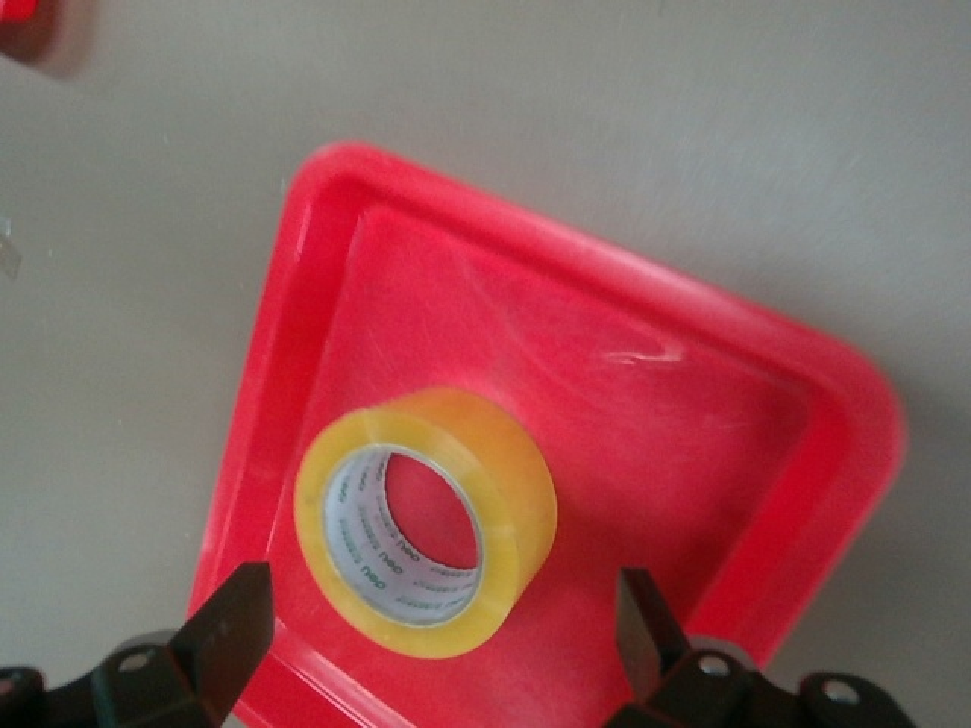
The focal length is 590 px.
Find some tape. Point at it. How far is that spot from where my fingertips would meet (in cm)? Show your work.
Where the fingertips would meet: pixel (450, 580), depth ≈ 16.4 cm
Tape: pixel (422, 607), depth ≈ 26.6 cm
Forward = object depth - fingertip depth = 26.6 - 16.4 = 10.2 cm
Right of the fingertips ≈ -2.0 cm
Down from the fingertips ≈ 5.0 cm
Distance = √(forward² + right² + down²) = √(10.2² + (-2.0)² + 5.0²) = 11.5 cm
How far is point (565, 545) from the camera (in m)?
0.274
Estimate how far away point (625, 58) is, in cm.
23.0
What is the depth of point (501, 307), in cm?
26.7
